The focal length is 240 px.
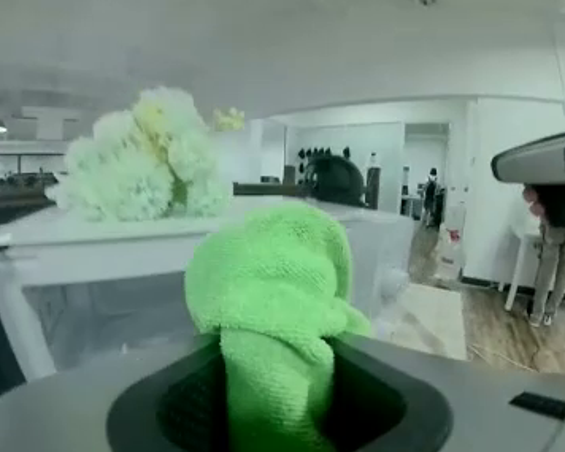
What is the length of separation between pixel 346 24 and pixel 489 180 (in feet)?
9.08

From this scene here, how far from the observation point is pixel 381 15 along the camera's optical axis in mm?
2387

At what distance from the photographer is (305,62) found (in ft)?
10.26

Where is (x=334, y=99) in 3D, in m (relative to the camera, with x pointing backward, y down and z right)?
(-3.061, -1.773, 0.739)

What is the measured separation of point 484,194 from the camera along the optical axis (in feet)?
7.70

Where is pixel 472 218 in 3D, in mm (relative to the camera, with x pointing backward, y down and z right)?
(-2484, -62, 2284)

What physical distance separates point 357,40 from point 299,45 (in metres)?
0.93

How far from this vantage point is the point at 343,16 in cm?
264.0

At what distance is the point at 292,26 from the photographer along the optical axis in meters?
3.05

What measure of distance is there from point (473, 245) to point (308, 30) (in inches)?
147.21

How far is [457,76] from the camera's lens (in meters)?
2.17

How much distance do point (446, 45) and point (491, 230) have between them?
2.29 m

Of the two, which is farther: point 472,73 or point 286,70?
point 286,70

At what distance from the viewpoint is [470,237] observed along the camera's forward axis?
2512 millimetres

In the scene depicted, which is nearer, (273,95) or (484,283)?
(484,283)

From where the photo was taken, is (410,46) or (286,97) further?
(286,97)

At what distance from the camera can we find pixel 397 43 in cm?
241.6
